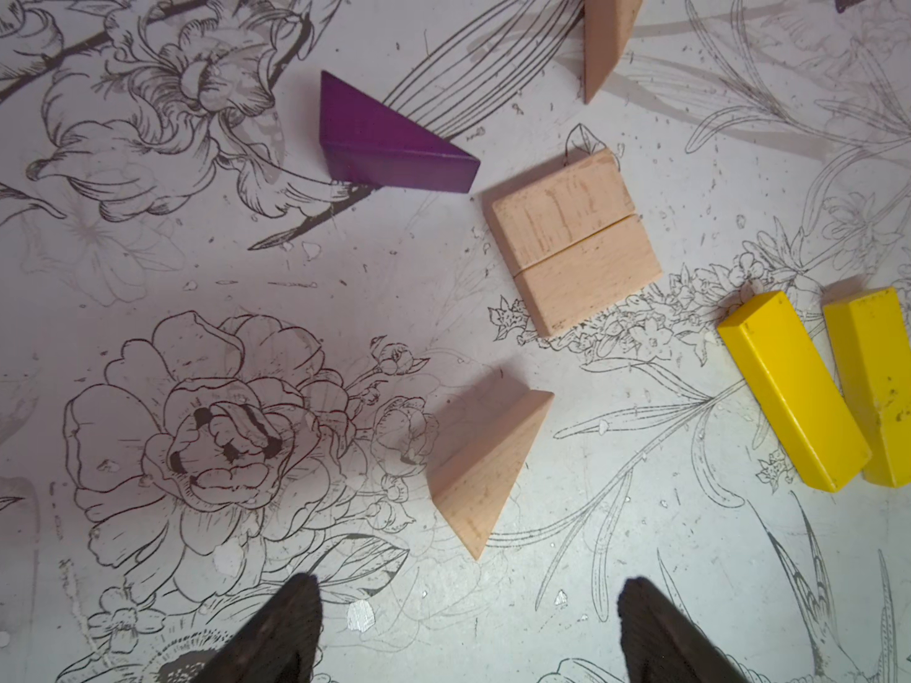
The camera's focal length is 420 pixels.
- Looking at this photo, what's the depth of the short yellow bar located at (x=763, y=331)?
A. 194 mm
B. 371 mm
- A
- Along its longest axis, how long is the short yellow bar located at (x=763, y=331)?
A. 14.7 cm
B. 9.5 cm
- B
